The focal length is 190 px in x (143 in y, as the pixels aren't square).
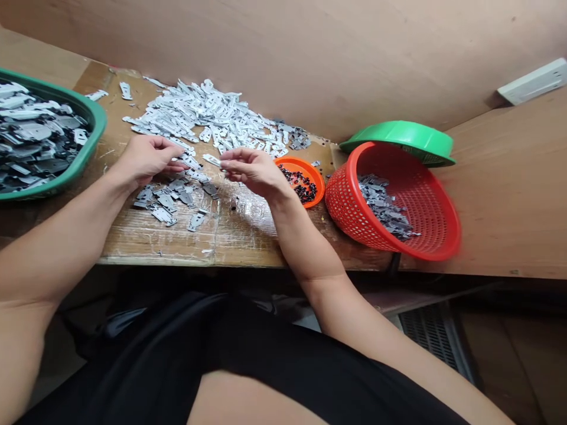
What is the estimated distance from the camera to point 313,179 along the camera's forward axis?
57.3cm

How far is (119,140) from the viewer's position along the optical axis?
0.325m

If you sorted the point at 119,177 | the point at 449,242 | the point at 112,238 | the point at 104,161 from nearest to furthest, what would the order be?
the point at 119,177, the point at 112,238, the point at 104,161, the point at 449,242

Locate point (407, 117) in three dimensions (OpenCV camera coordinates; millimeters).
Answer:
(349, -364, 650)

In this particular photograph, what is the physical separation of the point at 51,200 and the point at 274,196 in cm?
37.0

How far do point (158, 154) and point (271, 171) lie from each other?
0.188m

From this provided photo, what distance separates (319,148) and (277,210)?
1.439 ft

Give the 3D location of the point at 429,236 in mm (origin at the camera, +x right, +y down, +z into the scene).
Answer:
(411, 93, 654)

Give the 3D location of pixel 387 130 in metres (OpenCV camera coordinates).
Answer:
(0.261, -0.282, 0.568)

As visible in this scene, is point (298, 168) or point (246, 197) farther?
point (298, 168)

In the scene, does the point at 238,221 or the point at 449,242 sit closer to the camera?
the point at 238,221

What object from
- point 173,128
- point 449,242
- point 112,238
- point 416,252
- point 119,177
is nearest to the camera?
point 119,177

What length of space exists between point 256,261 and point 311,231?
14.3 cm

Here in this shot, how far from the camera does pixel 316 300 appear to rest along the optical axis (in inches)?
13.85

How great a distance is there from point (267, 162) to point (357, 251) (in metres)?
0.430

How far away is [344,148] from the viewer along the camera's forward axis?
2.332 feet

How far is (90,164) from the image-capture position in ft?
0.932

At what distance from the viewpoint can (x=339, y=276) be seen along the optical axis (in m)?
0.378

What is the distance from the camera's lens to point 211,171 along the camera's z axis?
418mm

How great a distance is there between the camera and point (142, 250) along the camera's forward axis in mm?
290

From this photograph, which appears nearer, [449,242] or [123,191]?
[123,191]

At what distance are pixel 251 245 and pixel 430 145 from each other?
0.546m

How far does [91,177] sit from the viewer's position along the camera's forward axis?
276 millimetres
